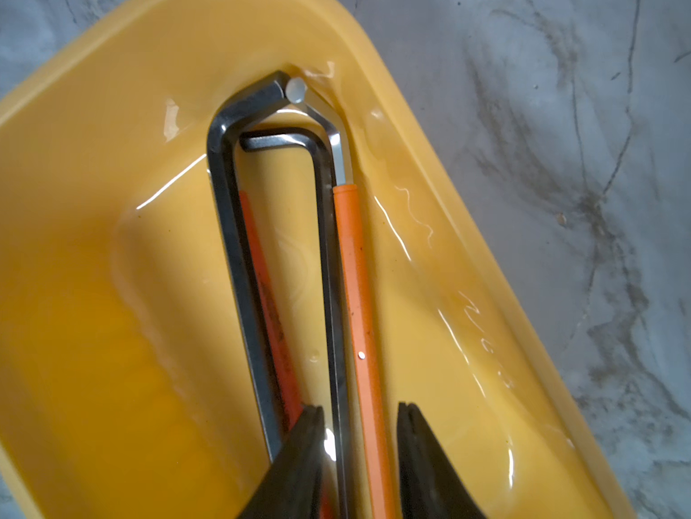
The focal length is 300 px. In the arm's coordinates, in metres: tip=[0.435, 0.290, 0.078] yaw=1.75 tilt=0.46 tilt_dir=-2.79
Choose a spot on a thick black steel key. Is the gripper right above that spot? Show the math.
Thick black steel key: pixel (236, 261)
Going straight down, the gripper lands at: (372, 367)
Offset right in the image ≈ -0.058 m
Offset up in the image ≈ 0.045 m
Image right, in the arm's axes = (cos(yaw), sin(yaw)) = (cos(1.75), sin(1.75)) = (-0.178, 0.984)
Image up, in the arm's axes = (-sin(yaw), cos(yaw)) = (-0.984, -0.178)
Move = offset right · image right + offset up · image up = -0.058 · (-0.178, 0.984) + 0.045 · (-0.984, -0.178) = (-0.034, -0.065) m
Goal = tip + move = (0.435, 0.290) + (-0.034, -0.065) = (0.401, 0.225) m
Distance to move = √((-0.034)² + (-0.065)²) = 0.073 m
Lined up (within 0.02 m)? 0.073 ≥ 0.02, so no
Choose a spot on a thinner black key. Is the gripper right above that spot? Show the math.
Thinner black key: pixel (327, 242)
Going straight down, the gripper lands at: (372, 367)
Offset right in the image ≈ -0.020 m
Offset up in the image ≈ 0.052 m
Image right, in the arm's axes = (cos(yaw), sin(yaw)) = (cos(1.75), sin(1.75)) = (-0.178, 0.984)
Image up, in the arm's axes = (-sin(yaw), cos(yaw)) = (-0.984, -0.178)
Move = offset right · image right + offset up · image up = -0.020 · (-0.178, 0.984) + 0.052 · (-0.984, -0.178) = (-0.048, -0.029) m
Goal = tip + move = (0.435, 0.290) + (-0.048, -0.029) = (0.387, 0.261) m
Distance to move = √((-0.048)² + (-0.029)²) = 0.056 m
Lined up (within 0.02 m)? 0.056 ≥ 0.02, so no
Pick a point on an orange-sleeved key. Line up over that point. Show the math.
Orange-sleeved key: pixel (362, 307)
Going straight down, the gripper lands at: (372, 367)
Offset right in the image ≈ -0.004 m
Offset up in the image ≈ 0.026 m
Image right, in the arm's axes = (cos(yaw), sin(yaw)) = (cos(1.75), sin(1.75)) = (-0.178, 0.984)
Image up, in the arm's axes = (-sin(yaw), cos(yaw)) = (-0.984, -0.178)
Move = offset right · image right + offset up · image up = -0.004 · (-0.178, 0.984) + 0.026 · (-0.984, -0.178) = (-0.025, -0.009) m
Goal = tip + move = (0.435, 0.290) + (-0.025, -0.009) = (0.410, 0.281) m
Distance to move = √((-0.025)² + (-0.009)²) = 0.027 m
Lined up already (within 0.02 m)? 0.027 ≥ 0.02, so no
